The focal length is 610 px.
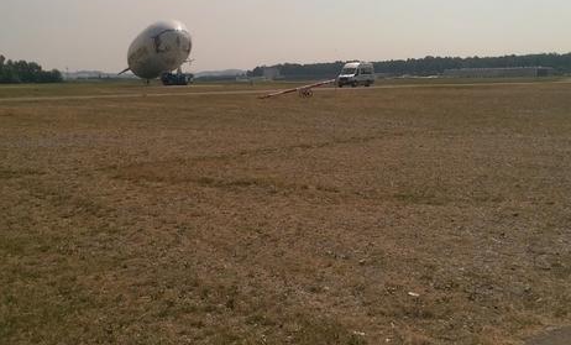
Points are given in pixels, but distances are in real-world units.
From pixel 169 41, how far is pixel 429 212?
2729 inches

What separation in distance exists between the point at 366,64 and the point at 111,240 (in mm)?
62830

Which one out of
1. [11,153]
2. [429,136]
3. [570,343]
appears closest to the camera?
[570,343]

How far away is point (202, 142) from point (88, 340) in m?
14.2

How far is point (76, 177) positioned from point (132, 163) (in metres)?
2.10

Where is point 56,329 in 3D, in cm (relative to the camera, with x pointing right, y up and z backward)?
(-209, -143, -555)

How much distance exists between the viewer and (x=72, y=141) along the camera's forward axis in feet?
62.8

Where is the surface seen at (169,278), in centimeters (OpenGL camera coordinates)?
(-131, -120, -691)

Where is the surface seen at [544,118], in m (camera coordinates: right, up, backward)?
(11.62, 2.46, -27.60)

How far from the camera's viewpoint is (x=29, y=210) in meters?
10.1

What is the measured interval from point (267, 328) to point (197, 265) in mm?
1999

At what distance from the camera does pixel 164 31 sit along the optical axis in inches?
2947

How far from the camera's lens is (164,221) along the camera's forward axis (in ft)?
31.0

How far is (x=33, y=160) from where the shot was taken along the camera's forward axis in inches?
601

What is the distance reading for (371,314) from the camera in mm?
5896

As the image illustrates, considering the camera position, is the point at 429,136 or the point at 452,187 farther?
the point at 429,136

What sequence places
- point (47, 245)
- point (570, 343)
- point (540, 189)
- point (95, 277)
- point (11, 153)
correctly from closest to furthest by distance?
point (570, 343), point (95, 277), point (47, 245), point (540, 189), point (11, 153)

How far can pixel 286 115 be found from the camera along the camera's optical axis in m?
30.0

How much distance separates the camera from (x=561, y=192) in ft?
37.7

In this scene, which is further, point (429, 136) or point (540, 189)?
point (429, 136)

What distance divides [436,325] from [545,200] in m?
6.09

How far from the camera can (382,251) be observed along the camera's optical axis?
310 inches
